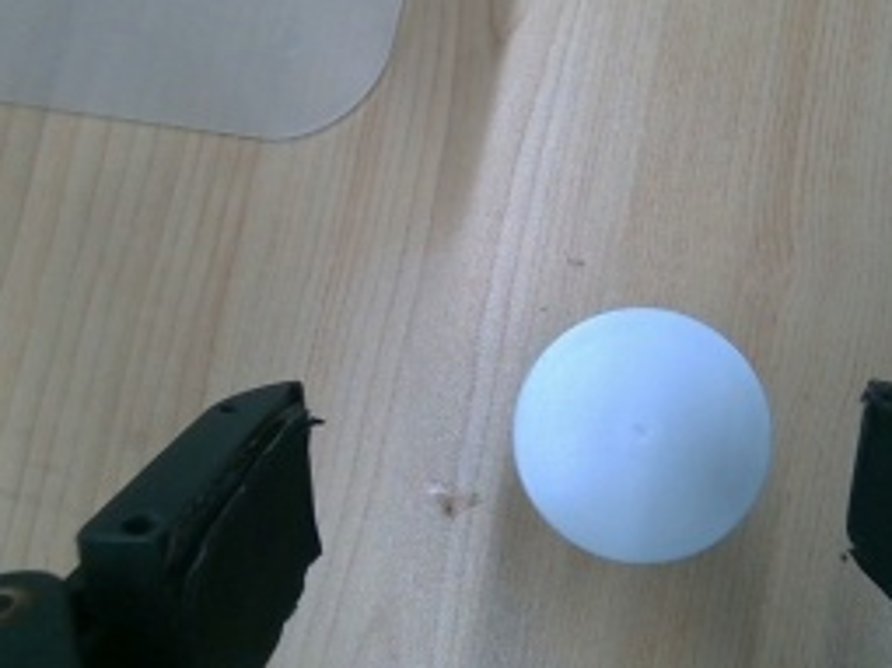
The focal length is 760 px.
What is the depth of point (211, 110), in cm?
19.8
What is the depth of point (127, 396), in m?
0.191
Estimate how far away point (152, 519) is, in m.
0.067
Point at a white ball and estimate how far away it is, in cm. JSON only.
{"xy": [641, 414], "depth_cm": 12.2}
